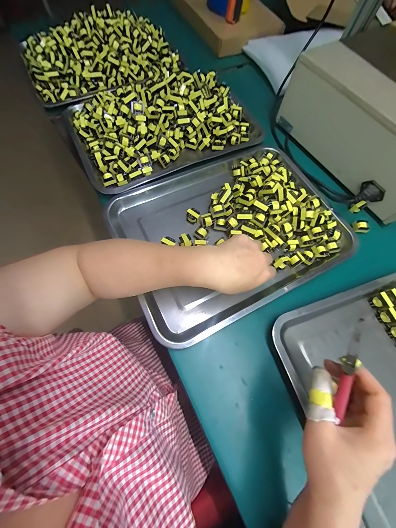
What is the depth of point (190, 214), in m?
0.35
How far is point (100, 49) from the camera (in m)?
0.49
